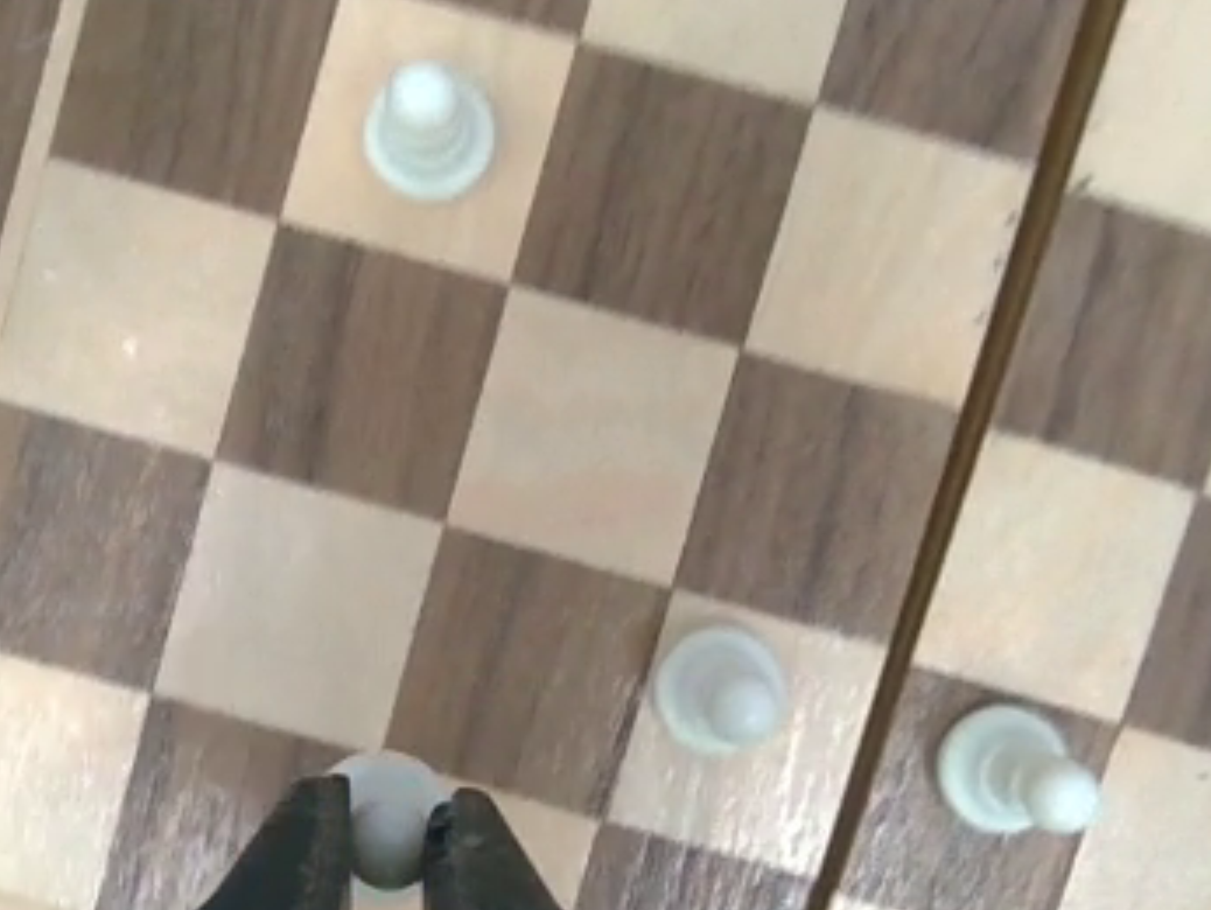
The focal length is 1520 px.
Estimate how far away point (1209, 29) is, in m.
0.183
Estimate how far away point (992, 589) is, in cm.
18.9
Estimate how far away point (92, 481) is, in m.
0.191
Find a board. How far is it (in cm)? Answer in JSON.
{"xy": [992, 323], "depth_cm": 18.6}
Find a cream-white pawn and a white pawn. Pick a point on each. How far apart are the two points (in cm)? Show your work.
Cream-white pawn: pixel (425, 131), depth ~ 18.1 cm
White pawn: pixel (1013, 785), depth ~ 17.7 cm
Difference in the image plane ~ 10.4 cm
Depth difference = 18.1 - 17.7 = 0.4 cm
Total distance = sqrt(difference in the image plane**2 + depth difference**2) = sqrt(10.4**2 + 0.4**2) = 10.4 cm
